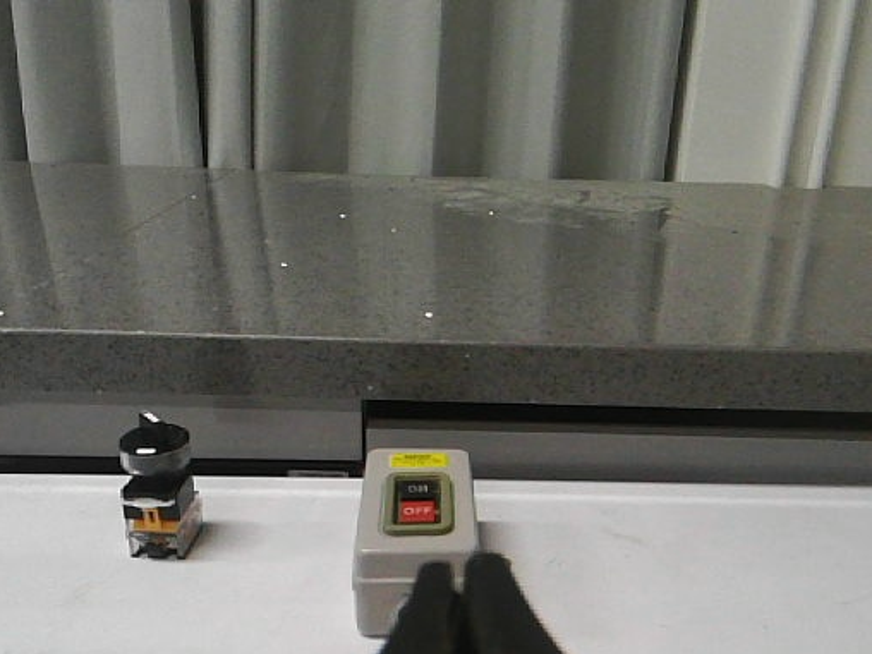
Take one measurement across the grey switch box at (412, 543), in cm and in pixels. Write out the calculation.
Physical span ≈ 5.6 cm
Edges: (356, 543), (478, 543)
Apparent span = 478 - 356 = 122 px
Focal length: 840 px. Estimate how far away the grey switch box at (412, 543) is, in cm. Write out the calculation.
Depth = focal length · physical span / apparent span = 840 · 5.6 / 122 = 38.6 cm
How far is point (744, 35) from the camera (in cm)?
102.7
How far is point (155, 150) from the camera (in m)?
1.06
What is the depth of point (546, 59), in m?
1.07
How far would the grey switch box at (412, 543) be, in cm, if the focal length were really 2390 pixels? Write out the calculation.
Depth = focal length · physical span / apparent span = 2390 · 5.6 / 122 = 109.7 cm
